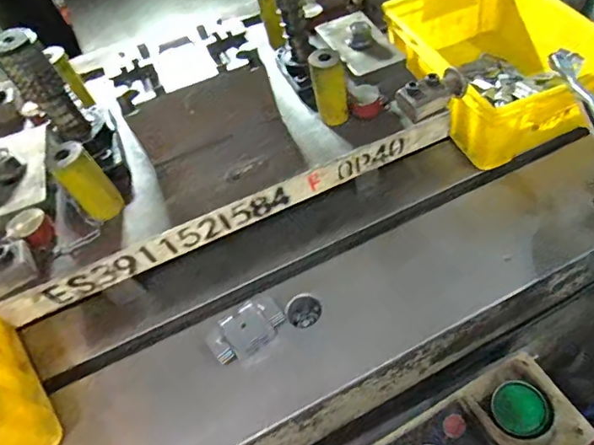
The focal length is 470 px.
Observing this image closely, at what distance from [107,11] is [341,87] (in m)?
0.895

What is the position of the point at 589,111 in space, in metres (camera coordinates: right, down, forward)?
(0.377, -0.143, 0.553)

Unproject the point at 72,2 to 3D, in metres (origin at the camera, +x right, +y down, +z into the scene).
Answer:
(-0.548, -0.552, 1.254)

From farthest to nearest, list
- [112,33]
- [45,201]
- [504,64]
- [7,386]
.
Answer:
[112,33], [504,64], [45,201], [7,386]

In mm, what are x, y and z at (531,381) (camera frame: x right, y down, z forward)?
(325, 220, 616)

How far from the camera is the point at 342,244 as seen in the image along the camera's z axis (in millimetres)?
684

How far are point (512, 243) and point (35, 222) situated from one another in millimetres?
587

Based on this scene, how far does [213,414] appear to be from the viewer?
600 mm

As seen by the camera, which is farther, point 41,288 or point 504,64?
point 504,64

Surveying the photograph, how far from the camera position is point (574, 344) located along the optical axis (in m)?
1.393

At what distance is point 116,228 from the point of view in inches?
23.66

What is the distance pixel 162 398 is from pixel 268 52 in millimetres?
525

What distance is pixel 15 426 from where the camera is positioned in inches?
21.14

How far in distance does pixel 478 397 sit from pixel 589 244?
26.0 cm

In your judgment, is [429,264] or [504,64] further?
[504,64]

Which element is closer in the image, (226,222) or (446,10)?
(226,222)

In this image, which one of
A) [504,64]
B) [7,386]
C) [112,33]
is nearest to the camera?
[7,386]

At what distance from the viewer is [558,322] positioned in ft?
4.544

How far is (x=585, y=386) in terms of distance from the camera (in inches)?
55.97

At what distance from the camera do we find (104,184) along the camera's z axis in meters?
0.603

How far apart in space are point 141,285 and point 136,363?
0.102m

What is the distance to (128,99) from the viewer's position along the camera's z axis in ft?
1.947

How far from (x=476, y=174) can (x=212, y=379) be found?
1.537ft
